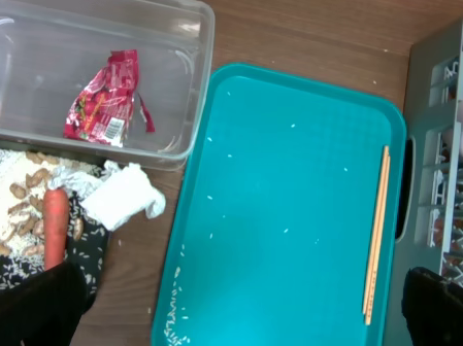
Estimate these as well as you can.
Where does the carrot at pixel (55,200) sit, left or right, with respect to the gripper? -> left
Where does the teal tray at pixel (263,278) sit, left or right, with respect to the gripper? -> right
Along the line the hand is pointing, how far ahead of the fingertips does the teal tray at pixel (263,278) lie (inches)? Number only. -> 10.4
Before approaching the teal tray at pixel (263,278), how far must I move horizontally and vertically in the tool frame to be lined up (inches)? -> right: 1.0 / down: 10.5
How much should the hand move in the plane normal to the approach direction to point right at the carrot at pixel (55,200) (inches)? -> left: 8.8 / down: 5.6
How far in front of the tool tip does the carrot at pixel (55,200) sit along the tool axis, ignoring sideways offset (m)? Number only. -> 0.263
